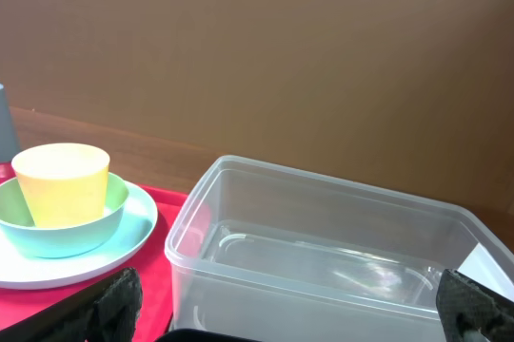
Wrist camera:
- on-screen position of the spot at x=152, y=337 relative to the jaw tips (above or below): below
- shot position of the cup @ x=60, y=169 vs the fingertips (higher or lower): higher
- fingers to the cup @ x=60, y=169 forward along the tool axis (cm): 18.2
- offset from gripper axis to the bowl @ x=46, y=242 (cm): left 21.9 and down 10.2
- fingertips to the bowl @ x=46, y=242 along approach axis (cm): 14.9
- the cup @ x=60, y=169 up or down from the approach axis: down
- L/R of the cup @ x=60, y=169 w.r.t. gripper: left
